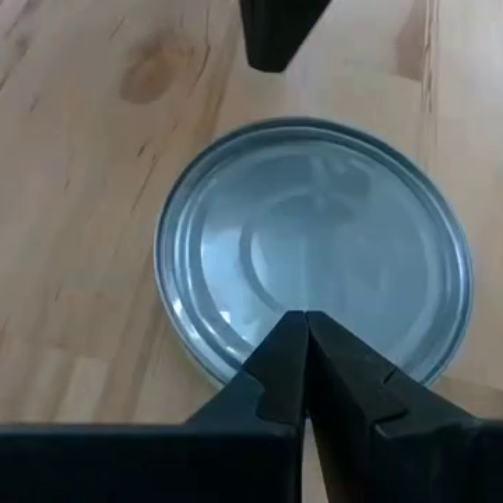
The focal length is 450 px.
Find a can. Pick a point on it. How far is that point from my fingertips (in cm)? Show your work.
Where the fingertips would meet: pixel (309, 334), depth ≈ 11.0 cm
Can: pixel (309, 225), depth ≈ 13.1 cm
Forward = object depth − fingertip depth = 13.1 − 11.0 = 2.1 cm
Right of the fingertips ≈ 0.2 cm
Down from the fingertips ≈ -2.8 cm
Straight-line distance = √(forward² + right² + down²) = √(2.1² + 0.2² + (-2.8)²) = 3.5 cm
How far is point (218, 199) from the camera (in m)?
0.127
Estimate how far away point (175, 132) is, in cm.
16.8
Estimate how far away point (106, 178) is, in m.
0.156
